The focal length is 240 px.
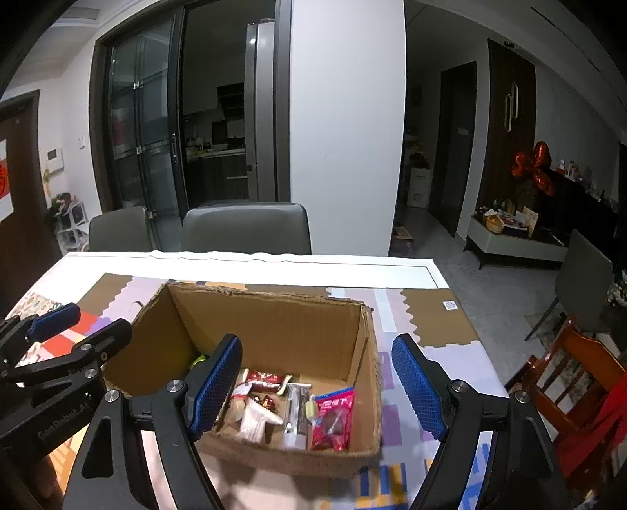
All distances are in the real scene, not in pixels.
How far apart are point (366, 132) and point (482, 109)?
1657 mm

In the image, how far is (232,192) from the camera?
3.22m

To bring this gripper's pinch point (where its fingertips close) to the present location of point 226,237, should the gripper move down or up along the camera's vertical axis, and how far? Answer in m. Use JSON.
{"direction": "up", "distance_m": 0.126}

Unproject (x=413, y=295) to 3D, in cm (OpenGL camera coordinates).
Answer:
(20.1, -5.3, -47.8)

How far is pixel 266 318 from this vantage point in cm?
25.2

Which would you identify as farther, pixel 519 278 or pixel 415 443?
pixel 519 278

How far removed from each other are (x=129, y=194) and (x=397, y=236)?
7.106 feet

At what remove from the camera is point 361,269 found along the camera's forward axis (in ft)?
1.84

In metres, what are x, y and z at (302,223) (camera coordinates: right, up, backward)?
(-0.038, 0.122, -0.625)

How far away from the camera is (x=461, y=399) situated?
0.209 feet

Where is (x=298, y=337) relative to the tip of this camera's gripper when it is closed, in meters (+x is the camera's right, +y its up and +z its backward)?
(-0.022, -0.039, -0.134)

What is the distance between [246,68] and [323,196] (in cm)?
100.2

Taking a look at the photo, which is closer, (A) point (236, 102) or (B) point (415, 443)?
(B) point (415, 443)

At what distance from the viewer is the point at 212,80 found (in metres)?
2.37

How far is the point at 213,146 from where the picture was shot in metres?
3.14

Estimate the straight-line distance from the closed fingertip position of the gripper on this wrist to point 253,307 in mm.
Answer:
135

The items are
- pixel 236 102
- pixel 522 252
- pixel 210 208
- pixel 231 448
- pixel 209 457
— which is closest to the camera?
pixel 231 448

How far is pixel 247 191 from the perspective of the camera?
3.20 metres

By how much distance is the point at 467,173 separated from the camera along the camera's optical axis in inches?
81.82

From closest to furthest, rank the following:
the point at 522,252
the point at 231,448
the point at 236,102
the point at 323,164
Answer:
the point at 231,448
the point at 323,164
the point at 522,252
the point at 236,102

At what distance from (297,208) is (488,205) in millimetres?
2232

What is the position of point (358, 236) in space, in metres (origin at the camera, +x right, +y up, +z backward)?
(0.244, 0.198, -1.409)

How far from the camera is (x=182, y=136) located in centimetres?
120.7

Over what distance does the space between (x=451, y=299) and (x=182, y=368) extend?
513mm

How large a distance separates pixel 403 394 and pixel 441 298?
0.25 meters

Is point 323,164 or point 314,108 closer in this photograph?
point 314,108

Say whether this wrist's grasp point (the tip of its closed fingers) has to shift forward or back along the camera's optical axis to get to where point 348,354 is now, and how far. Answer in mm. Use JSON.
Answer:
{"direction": "forward", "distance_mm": 142}
